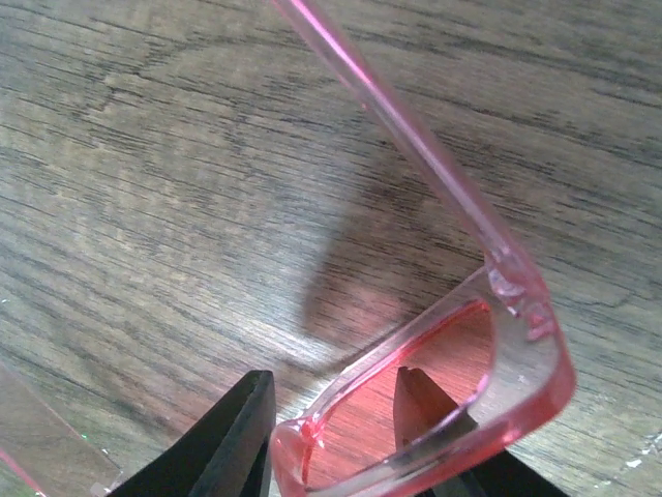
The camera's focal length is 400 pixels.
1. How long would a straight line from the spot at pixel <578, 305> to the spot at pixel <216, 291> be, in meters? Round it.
roughly 0.09 m
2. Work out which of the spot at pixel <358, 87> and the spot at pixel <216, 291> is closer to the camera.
the spot at pixel <358, 87>
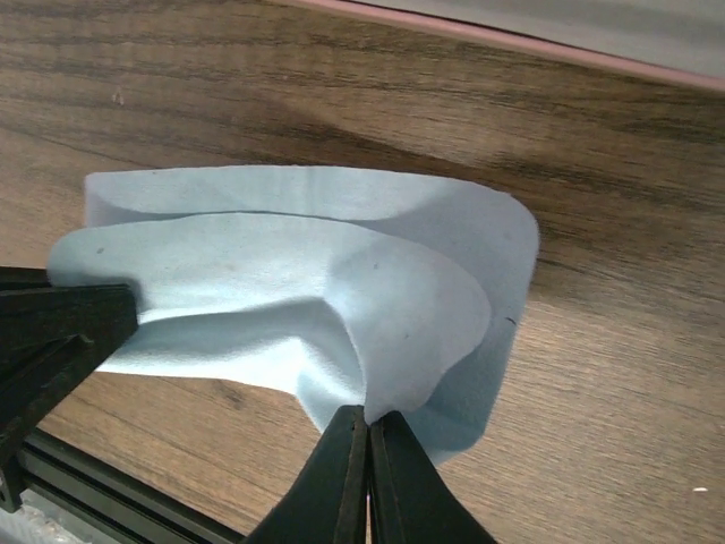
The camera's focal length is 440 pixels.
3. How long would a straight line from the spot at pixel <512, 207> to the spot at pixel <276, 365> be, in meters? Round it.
roughly 0.08 m
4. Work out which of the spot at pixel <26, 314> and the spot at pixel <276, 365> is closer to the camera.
the spot at pixel <26, 314>
